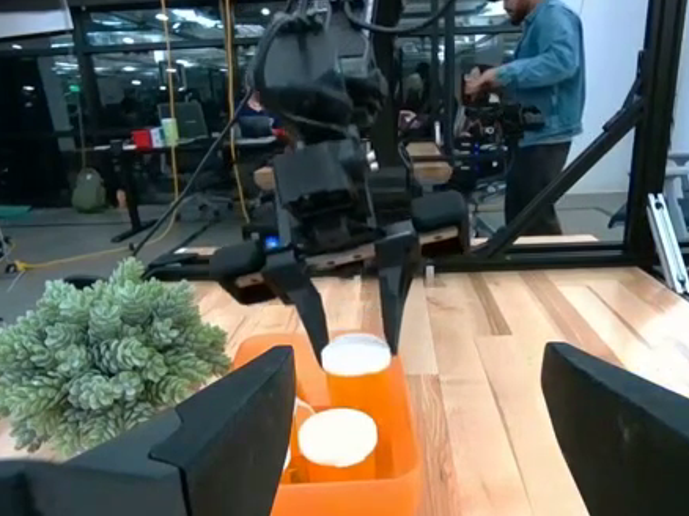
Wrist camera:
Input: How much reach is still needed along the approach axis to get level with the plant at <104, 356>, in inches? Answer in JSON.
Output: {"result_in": 7.0}
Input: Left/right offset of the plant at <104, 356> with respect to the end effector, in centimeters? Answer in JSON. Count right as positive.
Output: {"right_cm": -17.7}
